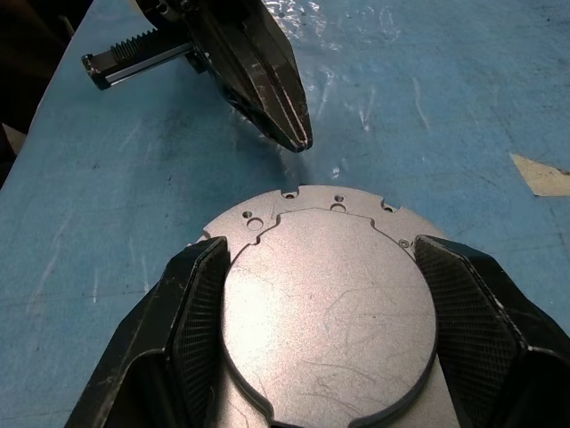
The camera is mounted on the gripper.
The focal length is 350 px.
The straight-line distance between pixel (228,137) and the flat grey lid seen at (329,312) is 12.8 cm.
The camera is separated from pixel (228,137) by 18.6 cm.
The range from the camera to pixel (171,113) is 19.9 cm.
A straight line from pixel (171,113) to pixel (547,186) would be 19.2 cm long.
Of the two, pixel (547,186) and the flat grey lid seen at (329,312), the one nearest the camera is the flat grey lid seen at (329,312).
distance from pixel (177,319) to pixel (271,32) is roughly 11.1 cm
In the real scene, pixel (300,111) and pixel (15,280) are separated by 13.7 cm, point to point.
